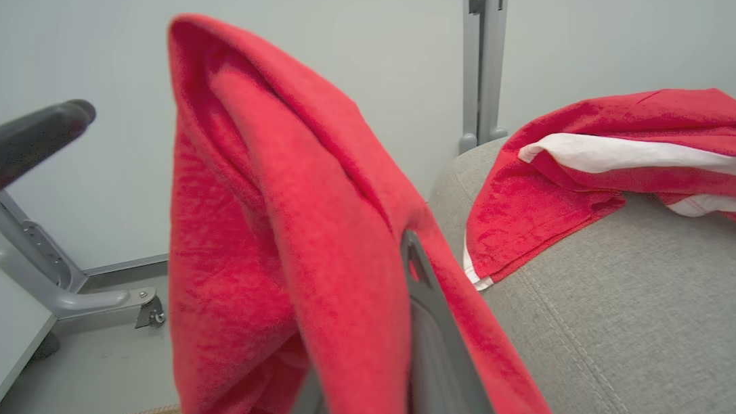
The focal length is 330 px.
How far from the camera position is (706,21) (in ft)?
2.085

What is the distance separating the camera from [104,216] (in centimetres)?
73.1

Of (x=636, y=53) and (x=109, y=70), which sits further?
(x=636, y=53)

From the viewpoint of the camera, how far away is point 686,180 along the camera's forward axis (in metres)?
0.221

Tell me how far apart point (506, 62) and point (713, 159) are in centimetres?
52.1

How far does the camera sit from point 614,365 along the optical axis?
20.0 centimetres

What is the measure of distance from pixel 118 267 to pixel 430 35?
34.83 inches

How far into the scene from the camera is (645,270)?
0.228 m

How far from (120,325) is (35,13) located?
62.4 cm

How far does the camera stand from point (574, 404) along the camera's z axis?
0.208 m

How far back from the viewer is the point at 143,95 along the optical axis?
607mm

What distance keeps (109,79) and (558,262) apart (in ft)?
2.423

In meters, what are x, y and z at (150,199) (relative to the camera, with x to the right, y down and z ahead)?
(-0.466, -0.015, 0.723)

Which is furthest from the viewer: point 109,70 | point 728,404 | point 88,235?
point 88,235

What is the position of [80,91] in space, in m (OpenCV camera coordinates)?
(-0.508, -0.204, 0.587)

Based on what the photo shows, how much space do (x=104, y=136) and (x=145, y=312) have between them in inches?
14.27

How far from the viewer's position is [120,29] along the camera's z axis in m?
0.544

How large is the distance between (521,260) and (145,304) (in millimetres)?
747

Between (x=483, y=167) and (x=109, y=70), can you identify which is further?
(x=109, y=70)

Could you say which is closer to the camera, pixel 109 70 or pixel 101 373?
pixel 109 70

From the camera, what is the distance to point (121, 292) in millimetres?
709

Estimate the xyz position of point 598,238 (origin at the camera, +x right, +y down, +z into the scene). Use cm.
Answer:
(18.9, 2.6, 26.2)

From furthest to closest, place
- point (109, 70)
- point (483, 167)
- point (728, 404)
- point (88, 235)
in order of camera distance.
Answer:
point (88, 235) > point (109, 70) > point (483, 167) > point (728, 404)
